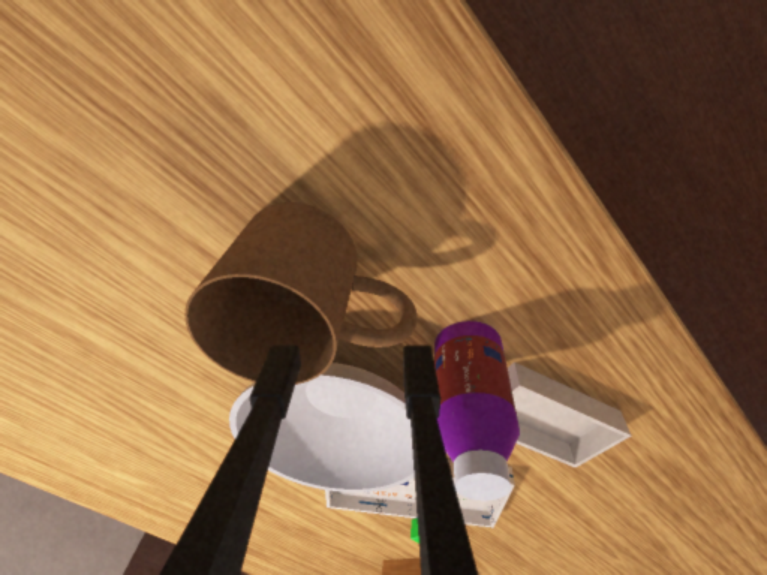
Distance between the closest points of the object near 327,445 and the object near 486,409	19 mm
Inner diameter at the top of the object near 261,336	76 mm
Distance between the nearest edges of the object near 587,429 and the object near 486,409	15 mm
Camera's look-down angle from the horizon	52 deg
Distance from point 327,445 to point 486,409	200 mm
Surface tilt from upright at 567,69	90 deg
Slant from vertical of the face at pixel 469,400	1 deg
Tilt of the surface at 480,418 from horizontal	60 deg
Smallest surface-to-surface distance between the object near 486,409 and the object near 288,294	47 mm
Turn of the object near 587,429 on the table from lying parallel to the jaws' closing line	27 deg
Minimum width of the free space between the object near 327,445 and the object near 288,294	26 mm
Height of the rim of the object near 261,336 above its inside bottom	70 mm
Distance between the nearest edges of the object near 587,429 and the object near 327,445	37 mm
